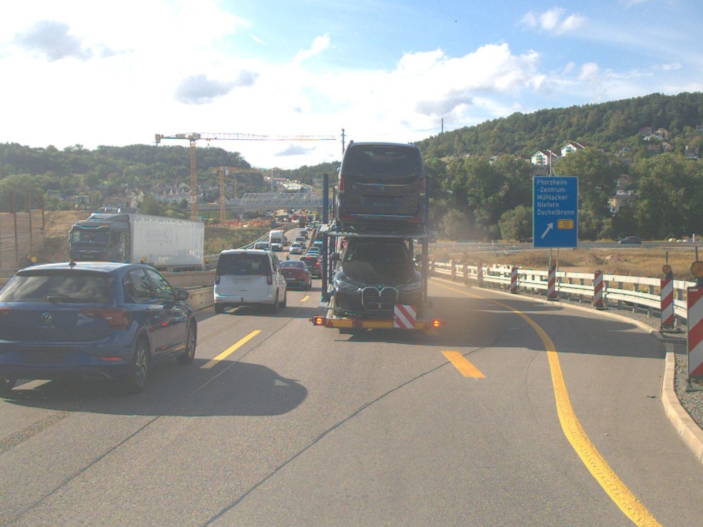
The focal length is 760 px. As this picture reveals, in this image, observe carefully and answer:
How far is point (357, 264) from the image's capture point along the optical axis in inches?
613

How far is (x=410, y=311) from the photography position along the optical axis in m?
14.6

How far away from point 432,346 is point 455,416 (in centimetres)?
655

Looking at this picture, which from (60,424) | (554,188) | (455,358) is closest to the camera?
(60,424)

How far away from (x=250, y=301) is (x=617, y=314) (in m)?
10.6

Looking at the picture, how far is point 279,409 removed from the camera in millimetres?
7861

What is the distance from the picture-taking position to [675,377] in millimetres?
10426

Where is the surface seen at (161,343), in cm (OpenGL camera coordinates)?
(-214, -86, -867)

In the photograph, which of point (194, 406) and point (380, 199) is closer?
point (194, 406)

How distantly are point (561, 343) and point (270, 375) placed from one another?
688cm

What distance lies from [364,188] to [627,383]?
699 cm

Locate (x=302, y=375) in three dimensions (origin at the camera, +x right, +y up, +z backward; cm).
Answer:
(-64, -141, -1014)

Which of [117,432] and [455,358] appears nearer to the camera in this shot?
[117,432]

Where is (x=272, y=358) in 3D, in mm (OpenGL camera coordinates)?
(-1223, -1402, -11825)

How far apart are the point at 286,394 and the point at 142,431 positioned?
86.4 inches

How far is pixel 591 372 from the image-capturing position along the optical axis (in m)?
10.9

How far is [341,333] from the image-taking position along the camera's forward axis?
15812mm

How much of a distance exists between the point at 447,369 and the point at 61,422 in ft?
18.0

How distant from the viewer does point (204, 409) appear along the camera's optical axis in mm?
7761

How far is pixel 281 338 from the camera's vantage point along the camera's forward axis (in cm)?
1486

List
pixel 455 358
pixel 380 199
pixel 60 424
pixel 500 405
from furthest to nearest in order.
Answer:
pixel 380 199 > pixel 455 358 > pixel 500 405 > pixel 60 424

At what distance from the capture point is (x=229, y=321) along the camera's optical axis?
19148mm

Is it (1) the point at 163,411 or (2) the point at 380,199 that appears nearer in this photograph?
(1) the point at 163,411
